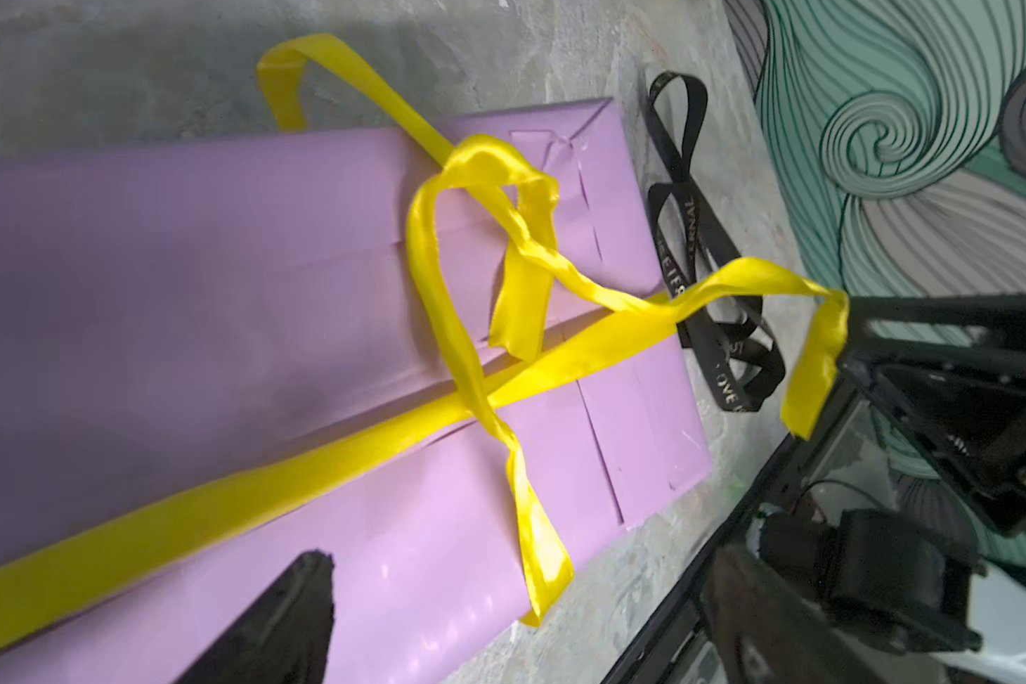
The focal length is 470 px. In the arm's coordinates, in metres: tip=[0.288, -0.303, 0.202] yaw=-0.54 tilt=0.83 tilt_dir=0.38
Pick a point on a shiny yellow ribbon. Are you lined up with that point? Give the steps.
Shiny yellow ribbon: pixel (0, 606)
Going straight down, the gripper lands at: (414, 503)
Error right in the picture ≈ -0.088 m
Error up in the picture ≈ -0.007 m
Picture right, in the arm's axes = (cos(yaw), sin(yaw)) = (cos(-0.54), sin(-0.54)) = (0.858, -0.514)
Picture up, in the arm's axes = (-sin(yaw), cos(yaw)) = (0.514, 0.858)
Move = error right × picture right + error up × picture up = -0.088 × (0.858, -0.514) + (-0.007) × (0.514, 0.858) = (-0.079, 0.039) m
Goal = tip + move = (0.288, -0.303) + (-0.079, 0.039) = (0.209, -0.264) m
Distance to move = √((-0.079)² + 0.039²) = 0.088 m
Lined up (within 0.02 m)? 0.088 ≥ 0.02, so no
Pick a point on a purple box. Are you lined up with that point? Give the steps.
Purple box: pixel (131, 321)
Going straight down, the gripper lands at: (414, 503)
Error right in the picture ≈ -0.073 m
Error up in the picture ≈ 0.048 m
Picture right, in the arm's axes = (cos(yaw), sin(yaw)) = (cos(-0.54), sin(-0.54)) = (0.858, -0.514)
Picture up, in the arm's axes = (-sin(yaw), cos(yaw)) = (0.514, 0.858)
Move = error right × picture right + error up × picture up = -0.073 × (0.858, -0.514) + 0.048 × (0.514, 0.858) = (-0.038, 0.079) m
Goal = tip + move = (0.288, -0.303) + (-0.038, 0.079) = (0.250, -0.224) m
Distance to move = √((-0.038)² + 0.079²) = 0.088 m
Lined up (within 0.02 m)? 0.088 ≥ 0.02, so no
